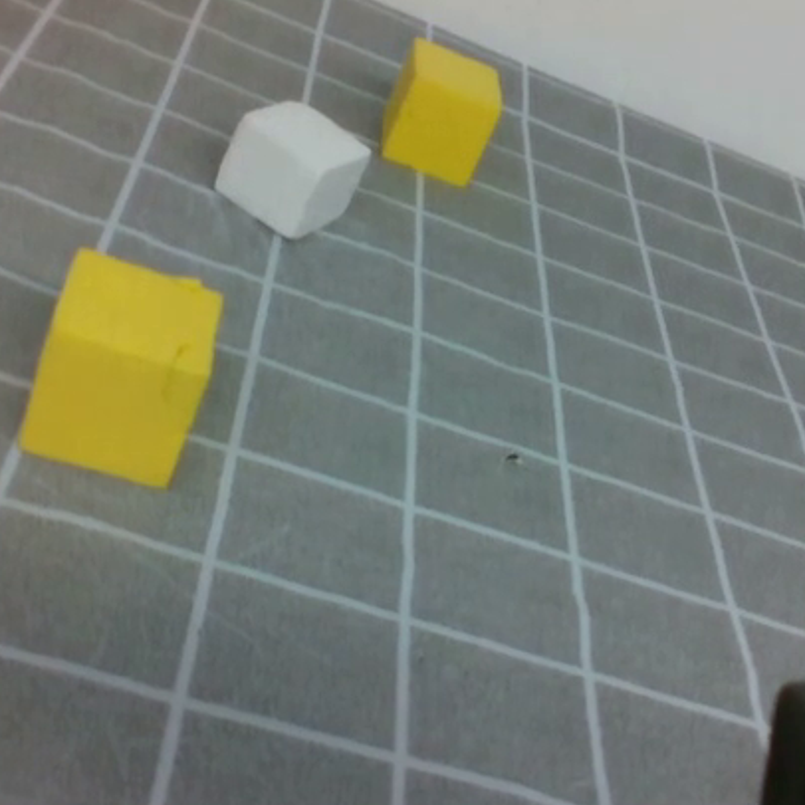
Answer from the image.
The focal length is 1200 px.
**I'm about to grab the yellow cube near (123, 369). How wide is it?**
Approximately 3.4 centimeters.

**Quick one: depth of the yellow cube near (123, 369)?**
25.4 centimeters or so.

